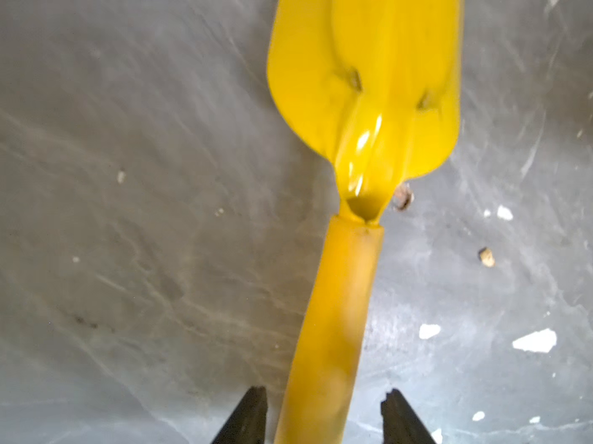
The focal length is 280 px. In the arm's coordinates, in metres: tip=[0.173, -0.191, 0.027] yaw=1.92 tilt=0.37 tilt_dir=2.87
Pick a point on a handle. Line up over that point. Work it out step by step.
Handle: at (329, 344)
Where the gripper would land: (317, 404)
Gap right in the image ≈ 0.002 m
Gap up in the image ≈ 0.024 m
Image right, in the arm's axes = (cos(yaw), sin(yaw)) = (cos(1.92), sin(1.92)) = (-0.342, 0.940)
Image up, in the arm's axes = (-sin(yaw), cos(yaw)) = (-0.940, -0.342)
Move = gap right × image right + gap up × image up = 0.002 × (-0.342, 0.940) + 0.024 × (-0.940, -0.342) = (-0.023, -0.006) m
Goal = tip + move = (0.173, -0.191) + (-0.023, -0.006) = (0.150, -0.197) m
Distance to move = √((-0.023)² + (-0.006)²) = 0.024 m
Lined up before the move (within 0.02 m)? 0.024 ≥ 0.02, so no
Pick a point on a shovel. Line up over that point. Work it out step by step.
Shovel: at (363, 65)
Where the gripper would land: (317, 404)
Gap right in the image ≈ 0.011 m
Gap up in the image ≈ 0.098 m
Image right, in the arm's axes = (cos(yaw), sin(yaw)) = (cos(1.92), sin(1.92)) = (-0.342, 0.940)
Image up, in the arm's axes = (-sin(yaw), cos(yaw)) = (-0.940, -0.342)
Move = gap right × image right + gap up × image up = 0.011 × (-0.342, 0.940) + 0.098 × (-0.940, -0.342) = (-0.096, -0.023) m
Goal = tip + move = (0.173, -0.191) + (-0.096, -0.023) = (0.077, -0.214) m
Distance to move = √((-0.096)² + (-0.023)²) = 0.099 m
Lined up before the move (within 0.02 m)? 0.099 ≥ 0.02, so no
